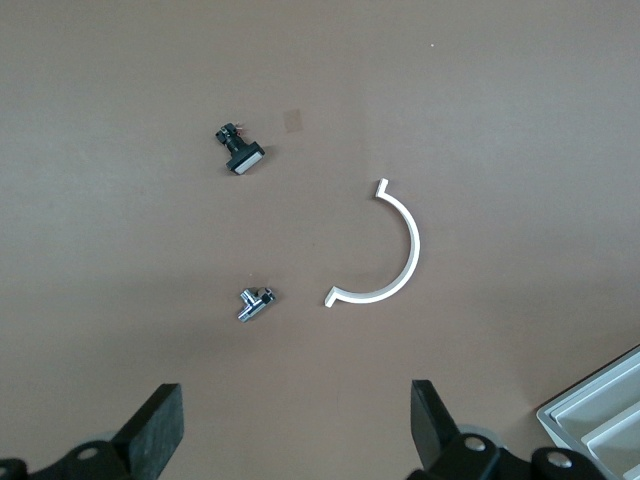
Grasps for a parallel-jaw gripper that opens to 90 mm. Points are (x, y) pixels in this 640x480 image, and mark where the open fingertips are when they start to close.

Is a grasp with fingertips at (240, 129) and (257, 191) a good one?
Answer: No

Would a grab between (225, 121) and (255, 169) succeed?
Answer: Yes

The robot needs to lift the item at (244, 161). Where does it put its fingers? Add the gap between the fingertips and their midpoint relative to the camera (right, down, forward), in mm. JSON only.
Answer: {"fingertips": [[216, 123], [256, 173]], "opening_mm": 86, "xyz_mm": [-118, -132, 530]}

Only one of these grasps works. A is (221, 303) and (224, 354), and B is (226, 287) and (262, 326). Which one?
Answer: B

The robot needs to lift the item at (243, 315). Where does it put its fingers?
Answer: [[239, 284], [263, 315]]

